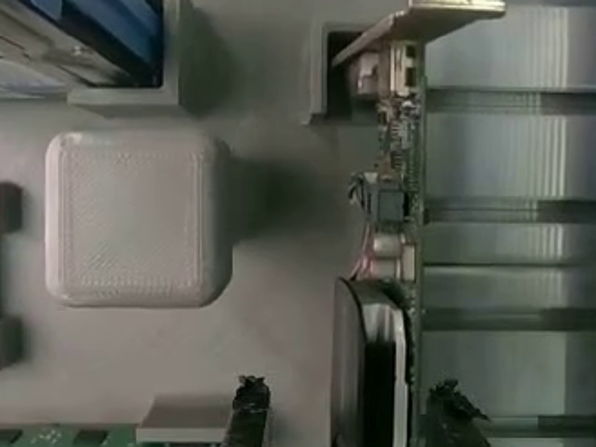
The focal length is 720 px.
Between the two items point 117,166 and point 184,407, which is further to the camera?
point 184,407

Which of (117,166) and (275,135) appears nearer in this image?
(117,166)

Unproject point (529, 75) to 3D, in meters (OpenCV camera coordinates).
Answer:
(0.085, -0.054, 0.256)

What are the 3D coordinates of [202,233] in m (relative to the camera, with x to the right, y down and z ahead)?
(-0.015, 0.002, 0.115)

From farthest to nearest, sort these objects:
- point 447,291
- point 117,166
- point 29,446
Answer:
1. point 447,291
2. point 29,446
3. point 117,166

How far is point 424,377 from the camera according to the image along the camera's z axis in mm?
264

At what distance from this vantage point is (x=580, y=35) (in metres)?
0.255

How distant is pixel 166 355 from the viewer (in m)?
0.259

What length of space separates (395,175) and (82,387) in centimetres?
14.0

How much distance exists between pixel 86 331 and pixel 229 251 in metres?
0.153

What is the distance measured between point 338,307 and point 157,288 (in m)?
0.106

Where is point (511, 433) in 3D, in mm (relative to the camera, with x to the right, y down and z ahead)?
(79, 77, 264)

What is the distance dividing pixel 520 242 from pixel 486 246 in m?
0.013

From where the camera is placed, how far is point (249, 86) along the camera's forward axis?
0.832 feet

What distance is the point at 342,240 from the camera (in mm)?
256

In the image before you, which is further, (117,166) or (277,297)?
(277,297)

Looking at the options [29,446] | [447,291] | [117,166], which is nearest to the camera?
[117,166]

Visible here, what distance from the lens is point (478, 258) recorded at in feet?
0.856

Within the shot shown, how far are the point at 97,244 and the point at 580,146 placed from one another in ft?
0.654

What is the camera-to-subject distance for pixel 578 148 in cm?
25.7

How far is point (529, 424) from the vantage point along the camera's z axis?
10.38 inches

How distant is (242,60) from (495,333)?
0.443 feet

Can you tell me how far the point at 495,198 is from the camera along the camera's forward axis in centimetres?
25.9
